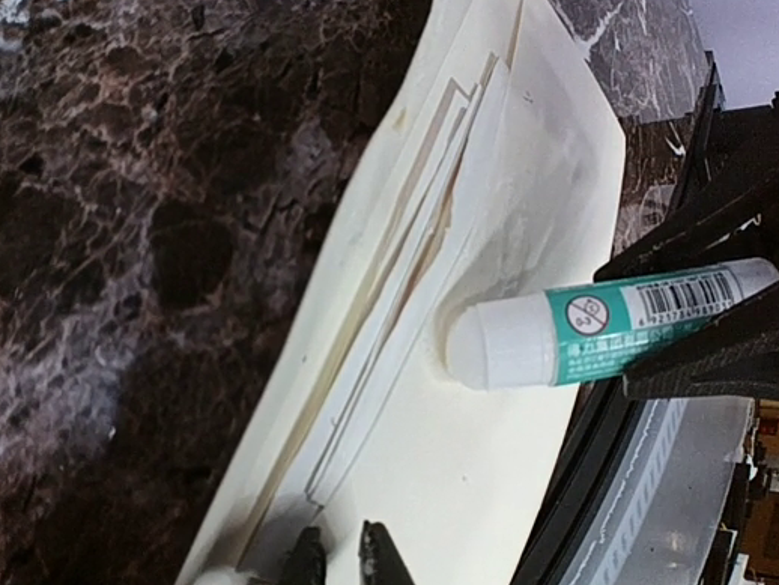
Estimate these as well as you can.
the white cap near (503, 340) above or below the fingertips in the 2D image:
above
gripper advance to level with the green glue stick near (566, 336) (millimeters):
28
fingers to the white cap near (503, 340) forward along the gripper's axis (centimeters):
3.1
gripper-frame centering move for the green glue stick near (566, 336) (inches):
right 1.9, up 1.2
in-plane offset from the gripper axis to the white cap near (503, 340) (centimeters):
right 3.5, up 2.8
